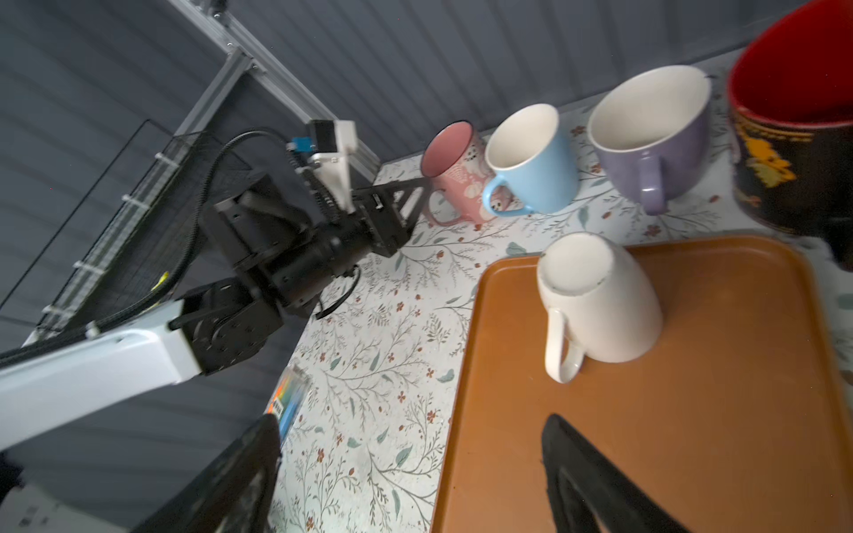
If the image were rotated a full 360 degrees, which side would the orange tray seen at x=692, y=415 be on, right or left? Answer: Right
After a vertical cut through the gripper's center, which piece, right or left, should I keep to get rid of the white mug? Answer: Left
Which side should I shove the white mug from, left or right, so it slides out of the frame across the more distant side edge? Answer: Right
